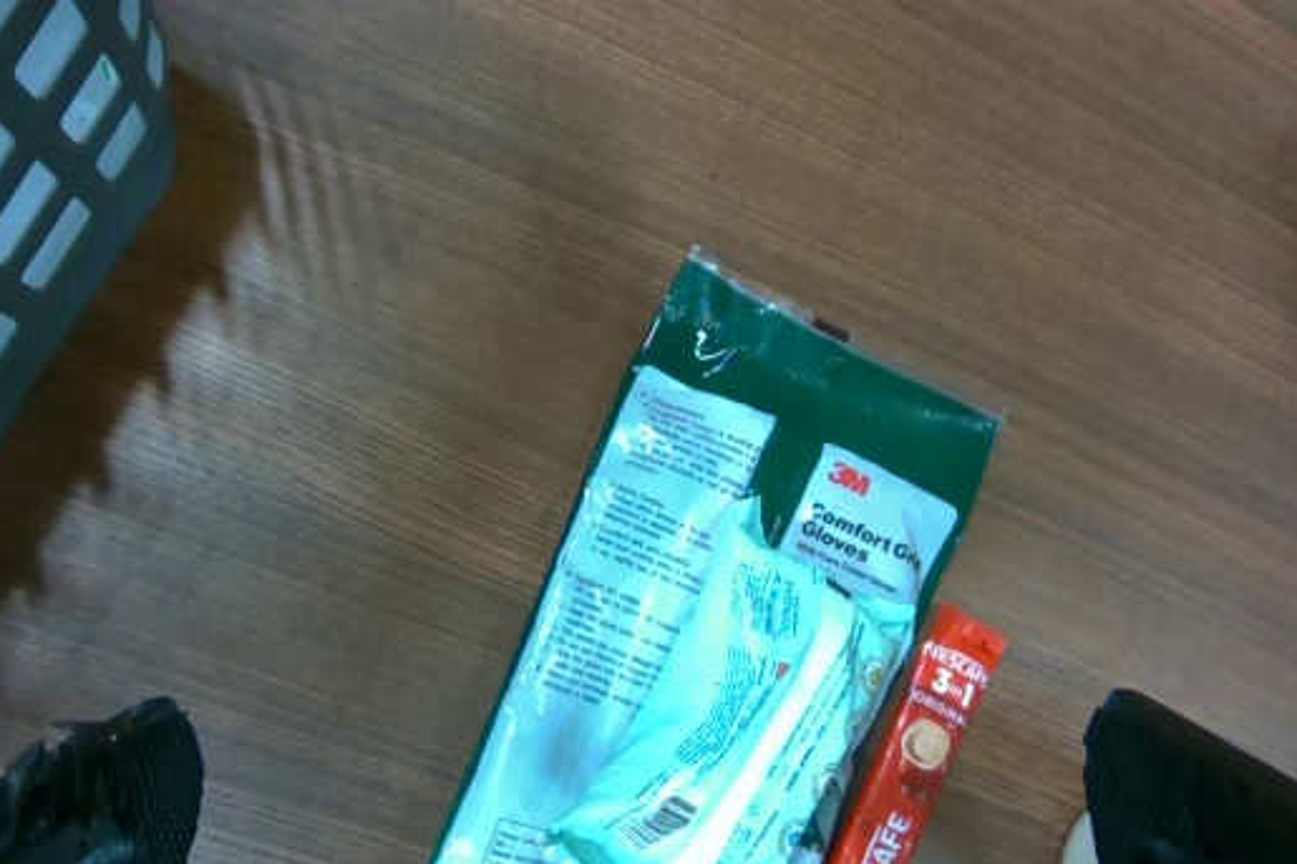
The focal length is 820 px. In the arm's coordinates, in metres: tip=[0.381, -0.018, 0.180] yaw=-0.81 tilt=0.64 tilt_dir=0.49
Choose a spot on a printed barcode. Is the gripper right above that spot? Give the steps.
Printed barcode: pixel (673, 814)
Where the gripper would land: (551, 639)
Offset right in the picture ≈ 0.036 m
Offset up in the picture ≈ -0.049 m
Picture right, in the arm's axes = (cos(yaw), sin(yaw)) = (cos(-0.81), sin(-0.81)) = (0.689, -0.724)
Picture up, in the arm's axes = (-sin(yaw), cos(yaw)) = (0.724, 0.689)
Move = offset right × picture right + offset up × picture up = 0.036 × (0.689, -0.724) + (-0.049) × (0.724, 0.689) = (-0.011, -0.060) m
New position = tip + move = (0.381, -0.018) + (-0.011, -0.060) = (0.370, -0.078) m
Distance to move = √((-0.011)² + (-0.060)²) = 0.061 m
Lined up (within 0.02 m)? 0.061 ≥ 0.02, so no
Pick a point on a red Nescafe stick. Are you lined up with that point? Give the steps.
Red Nescafe stick: pixel (958, 656)
Where the gripper would land: (551, 639)
Offset right in the picture ≈ 0.151 m
Offset up in the picture ≈ -0.007 m
Picture right, in the arm's axes = (cos(yaw), sin(yaw)) = (cos(-0.81), sin(-0.81)) = (0.689, -0.724)
Picture up, in the arm's axes = (-sin(yaw), cos(yaw)) = (0.724, 0.689)
Move = offset right × picture right + offset up × picture up = 0.151 × (0.689, -0.724) + (-0.007) × (0.724, 0.689) = (0.099, -0.114) m
New position = tip + move = (0.381, -0.018) + (0.099, -0.114) = (0.480, -0.132) m
Distance to move = √(0.099² + (-0.114)²) = 0.151 m
Lined up (within 0.02 m)? 0.151 ≥ 0.02, so no
